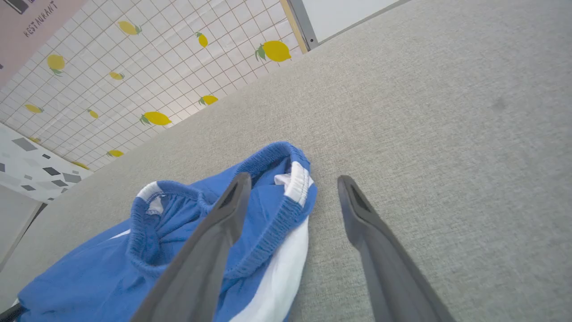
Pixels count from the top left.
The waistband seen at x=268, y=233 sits 13.6 centimeters from the camera.
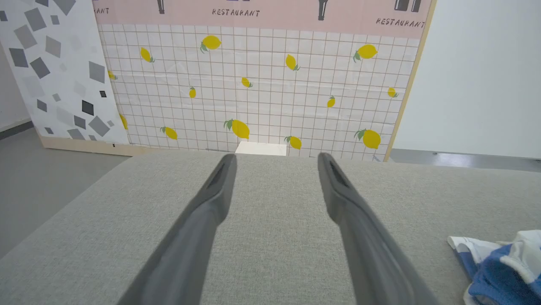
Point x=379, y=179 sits 36.8 centimeters from the camera.
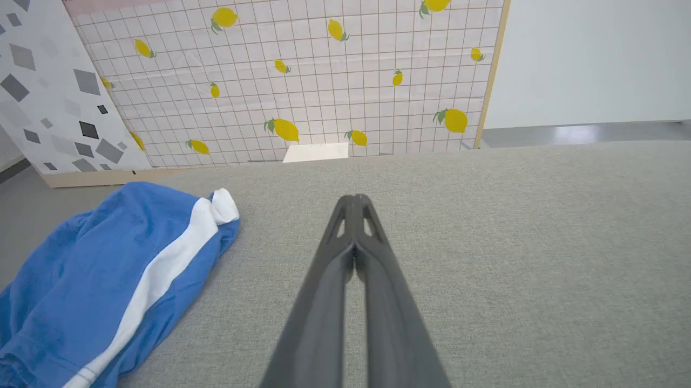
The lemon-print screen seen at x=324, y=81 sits 81.9 centimeters from the camera.
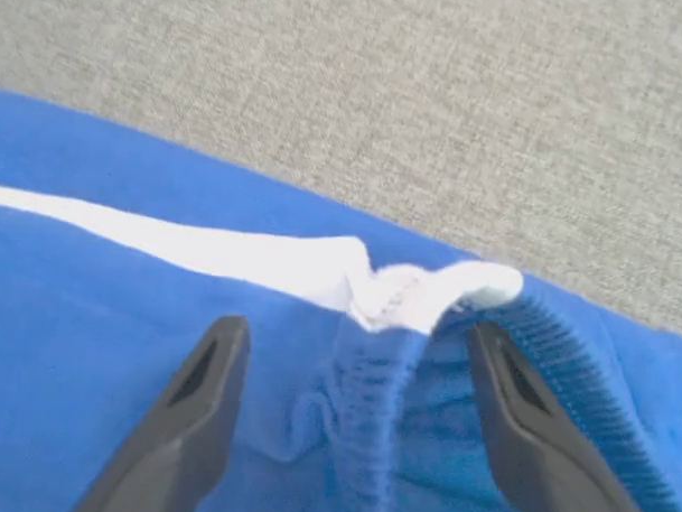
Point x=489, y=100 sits 14.8 centimeters from the camera.
